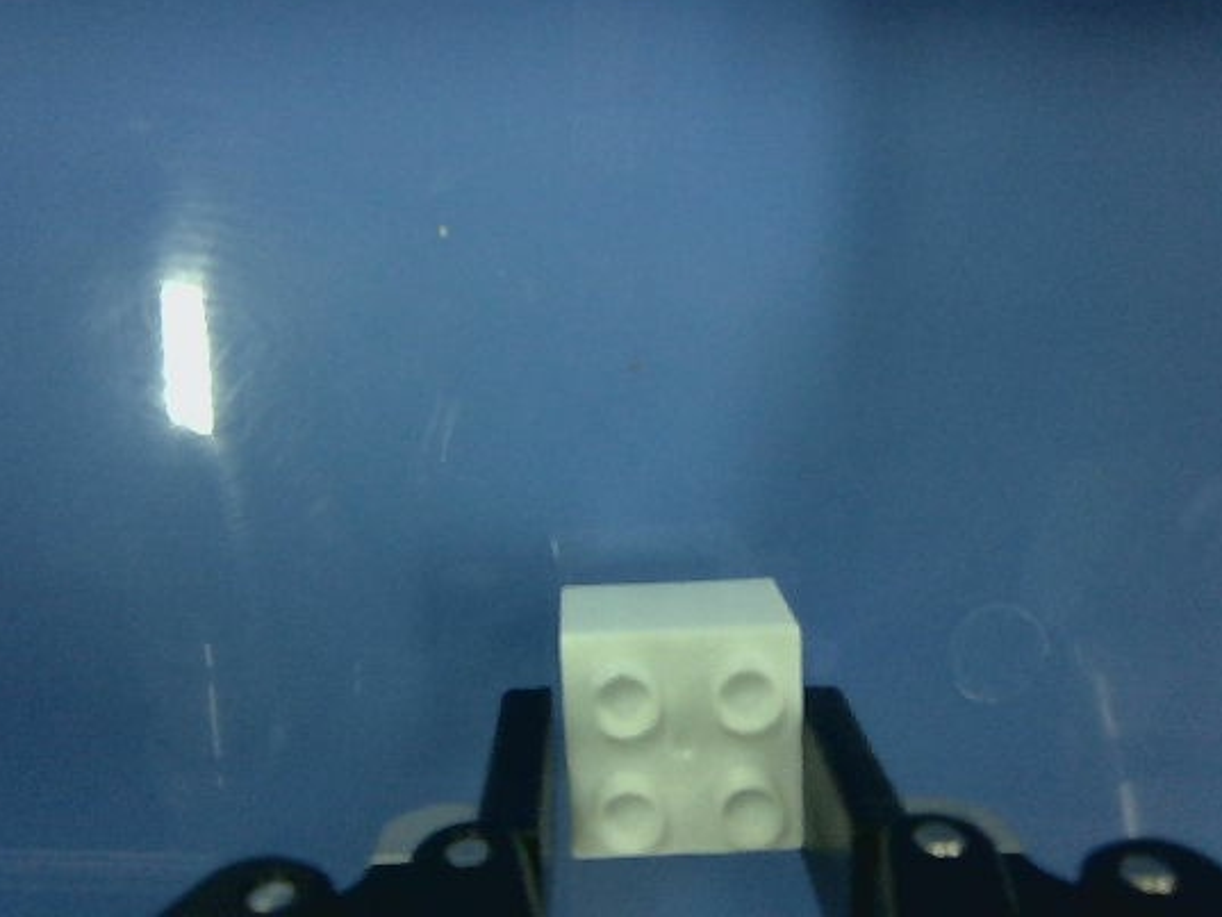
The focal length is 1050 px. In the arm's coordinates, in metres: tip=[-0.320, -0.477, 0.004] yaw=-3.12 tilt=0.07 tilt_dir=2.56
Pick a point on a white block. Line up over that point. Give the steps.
White block: at (681, 672)
Going straight down, the gripper lands at: (670, 752)
Gap right in the picture ≈ -0.001 m
Gap up in the picture ≈ 0.020 m
Picture right, in the arm's axes = (cos(yaw), sin(yaw)) = (cos(-3.12), sin(-3.12)) = (-1.000, -0.022)
Picture up, in the arm's axes = (-sin(yaw), cos(yaw)) = (0.022, -1.000)
Move = gap right · picture right + gap up · picture up = -0.001 · (-1.000, -0.022) + 0.020 · (0.022, -1.000) = (0.001, -0.020) m
Goal = tip + move = (-0.320, -0.477) + (0.001, -0.020) = (-0.319, -0.497) m
Distance to move = √(0.001² + (-0.020)²) = 0.02002 m
Lined up already (within 0.02 m)? 0.02002 ≥ 0.02, so no
